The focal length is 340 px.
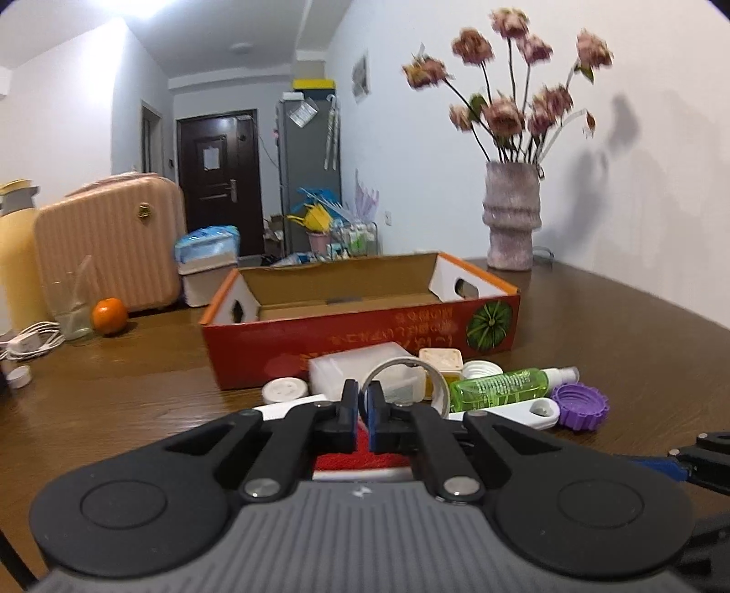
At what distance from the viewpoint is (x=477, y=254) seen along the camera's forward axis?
4.014ft

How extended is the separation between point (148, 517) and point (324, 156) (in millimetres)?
3255

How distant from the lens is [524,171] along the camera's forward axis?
620mm

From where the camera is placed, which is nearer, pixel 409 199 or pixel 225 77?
pixel 409 199

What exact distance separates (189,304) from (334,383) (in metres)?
0.407

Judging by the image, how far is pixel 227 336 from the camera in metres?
0.301

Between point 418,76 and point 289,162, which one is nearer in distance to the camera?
point 418,76

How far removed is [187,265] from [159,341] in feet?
0.492

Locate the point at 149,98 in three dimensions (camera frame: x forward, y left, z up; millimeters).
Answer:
(2689, 2371, 2279)

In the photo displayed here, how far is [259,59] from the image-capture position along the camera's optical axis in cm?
335.9

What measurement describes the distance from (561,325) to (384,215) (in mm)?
1775

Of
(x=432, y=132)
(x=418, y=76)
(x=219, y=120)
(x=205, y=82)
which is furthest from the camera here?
(x=219, y=120)

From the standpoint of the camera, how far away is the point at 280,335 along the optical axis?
310 millimetres

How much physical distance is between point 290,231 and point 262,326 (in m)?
2.984

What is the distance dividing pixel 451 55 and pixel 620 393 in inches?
53.78

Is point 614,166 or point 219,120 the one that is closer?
point 614,166

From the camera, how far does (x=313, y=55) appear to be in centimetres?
303.9

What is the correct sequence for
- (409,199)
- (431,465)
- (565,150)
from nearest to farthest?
(431,465) < (565,150) < (409,199)

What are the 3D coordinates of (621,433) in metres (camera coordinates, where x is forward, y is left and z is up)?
(0.216, -0.220, -0.110)

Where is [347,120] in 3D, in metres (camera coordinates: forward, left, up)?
(2.597, 0.147, 1.566)

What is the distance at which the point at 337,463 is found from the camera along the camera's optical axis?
192mm

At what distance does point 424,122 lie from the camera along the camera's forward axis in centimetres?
142.1

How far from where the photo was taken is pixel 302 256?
296.5cm
